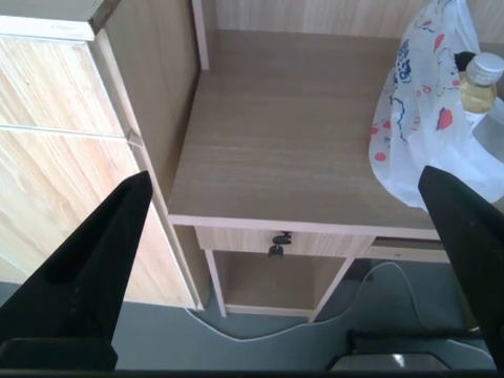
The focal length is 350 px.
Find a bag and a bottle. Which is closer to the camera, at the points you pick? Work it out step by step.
Bag: pixel (423, 137), depth ≈ 45.1 cm
Bottle: pixel (486, 67), depth ≈ 39.7 cm
Compare the depths: 39.7 < 45.1
Closer to the camera: bottle
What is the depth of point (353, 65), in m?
0.67
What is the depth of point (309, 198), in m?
0.49
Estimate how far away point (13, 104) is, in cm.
38.7
